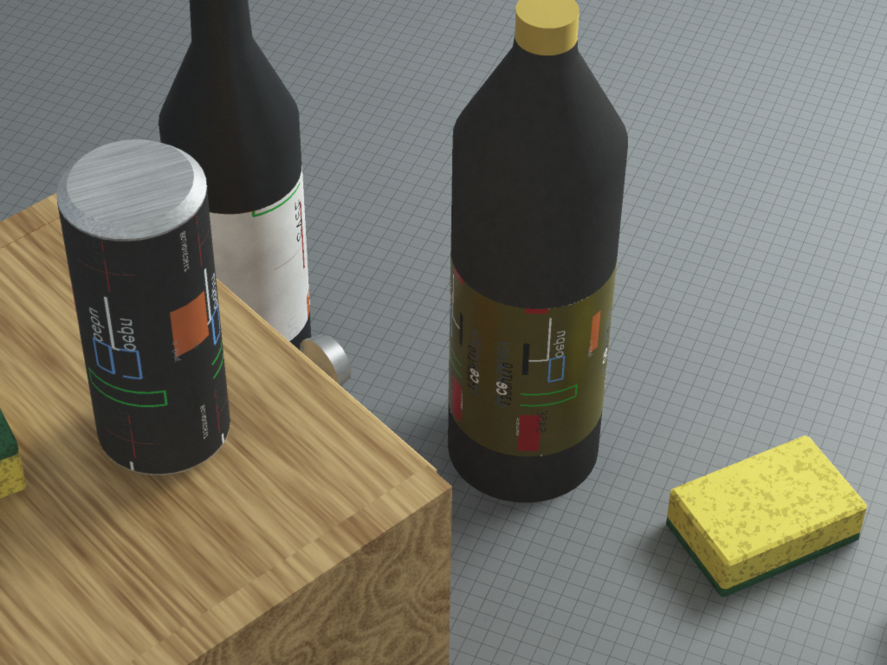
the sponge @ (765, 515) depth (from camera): 1086 millimeters
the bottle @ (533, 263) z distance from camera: 998 millimeters
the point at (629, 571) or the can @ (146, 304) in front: the can @ (146, 304)
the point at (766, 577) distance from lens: 1091 millimeters
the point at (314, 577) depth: 749 millimeters
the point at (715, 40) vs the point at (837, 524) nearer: the point at (837, 524)
